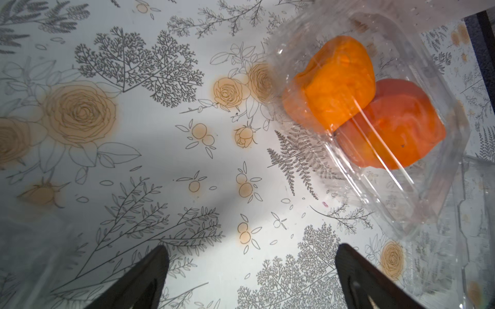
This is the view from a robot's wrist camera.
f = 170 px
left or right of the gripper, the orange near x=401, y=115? right
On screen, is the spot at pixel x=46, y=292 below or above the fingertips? below
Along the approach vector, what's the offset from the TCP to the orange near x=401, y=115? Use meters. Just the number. 0.072
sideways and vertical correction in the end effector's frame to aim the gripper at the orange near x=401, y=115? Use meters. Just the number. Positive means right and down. [0.119, -0.052]
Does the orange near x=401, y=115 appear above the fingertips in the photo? yes
